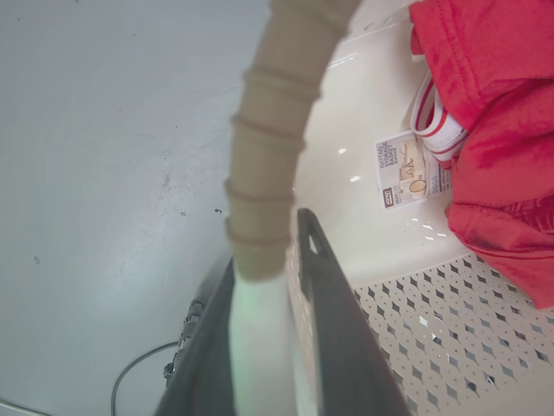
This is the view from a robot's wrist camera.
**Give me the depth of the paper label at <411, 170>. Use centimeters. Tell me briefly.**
Approximately 41.3 cm.

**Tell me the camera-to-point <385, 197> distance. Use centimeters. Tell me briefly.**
Close to 41.8 cm.

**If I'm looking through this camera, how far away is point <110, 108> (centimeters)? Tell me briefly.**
That's 40.1 cm.

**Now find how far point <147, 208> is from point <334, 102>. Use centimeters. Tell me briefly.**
About 31.3 cm, straight-line.

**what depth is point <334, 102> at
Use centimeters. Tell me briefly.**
About 38.2 cm.

